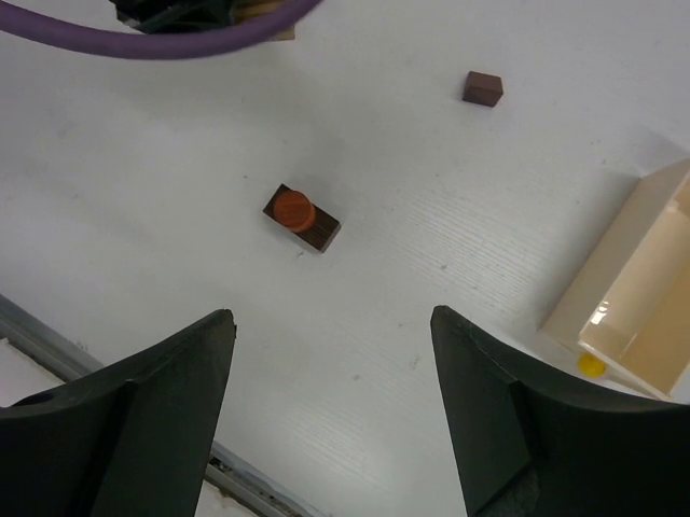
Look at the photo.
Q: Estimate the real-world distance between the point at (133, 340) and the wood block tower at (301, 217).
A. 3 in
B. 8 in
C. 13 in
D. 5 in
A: B
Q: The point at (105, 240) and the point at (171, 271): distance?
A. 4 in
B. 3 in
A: B
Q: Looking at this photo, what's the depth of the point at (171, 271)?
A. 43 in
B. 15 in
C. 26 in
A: B
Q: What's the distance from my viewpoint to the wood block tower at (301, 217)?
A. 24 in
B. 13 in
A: B
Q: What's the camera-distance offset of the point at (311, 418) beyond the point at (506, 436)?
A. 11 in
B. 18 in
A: A
